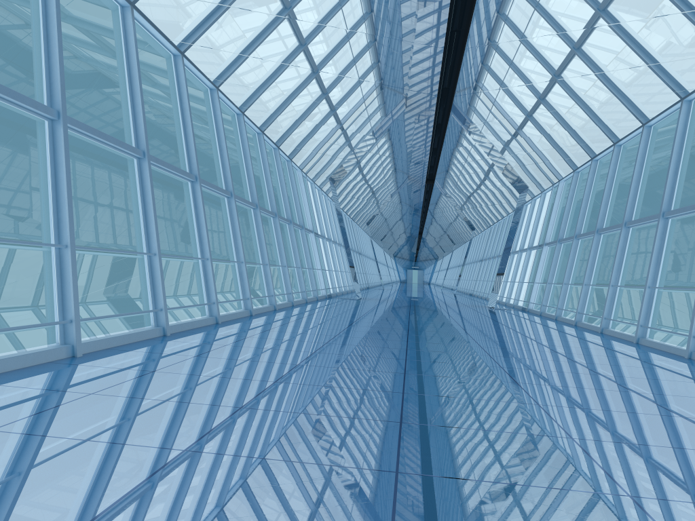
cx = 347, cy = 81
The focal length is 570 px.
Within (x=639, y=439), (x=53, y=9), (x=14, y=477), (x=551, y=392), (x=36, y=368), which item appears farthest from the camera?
(x=53, y=9)

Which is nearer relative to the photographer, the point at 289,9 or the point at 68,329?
the point at 68,329

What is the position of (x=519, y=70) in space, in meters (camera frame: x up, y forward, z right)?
(0.16, 8.18, 2.45)

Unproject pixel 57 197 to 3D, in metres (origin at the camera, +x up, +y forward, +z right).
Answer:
(-1.14, 5.64, -2.85)

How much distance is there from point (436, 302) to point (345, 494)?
21.0m

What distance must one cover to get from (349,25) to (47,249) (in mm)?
34246

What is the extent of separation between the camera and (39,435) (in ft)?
9.27

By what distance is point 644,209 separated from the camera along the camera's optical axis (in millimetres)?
28537

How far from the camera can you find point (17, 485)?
221 centimetres

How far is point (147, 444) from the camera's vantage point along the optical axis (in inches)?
110

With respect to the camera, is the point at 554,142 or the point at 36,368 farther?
the point at 554,142

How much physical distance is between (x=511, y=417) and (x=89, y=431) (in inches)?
103

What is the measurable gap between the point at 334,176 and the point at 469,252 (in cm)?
2142

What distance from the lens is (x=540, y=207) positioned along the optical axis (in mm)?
20879

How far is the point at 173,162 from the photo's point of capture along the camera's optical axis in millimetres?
31832

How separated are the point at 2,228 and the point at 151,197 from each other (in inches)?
1414

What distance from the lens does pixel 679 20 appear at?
7.18 metres

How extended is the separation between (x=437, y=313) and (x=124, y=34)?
442 inches

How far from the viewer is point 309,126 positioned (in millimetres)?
13695

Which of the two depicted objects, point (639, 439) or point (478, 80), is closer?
point (639, 439)

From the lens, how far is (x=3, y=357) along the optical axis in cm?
433

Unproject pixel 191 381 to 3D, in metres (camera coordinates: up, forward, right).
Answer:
(-2.28, 4.36, -1.18)

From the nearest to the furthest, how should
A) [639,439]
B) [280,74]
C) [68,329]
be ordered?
[639,439] → [68,329] → [280,74]
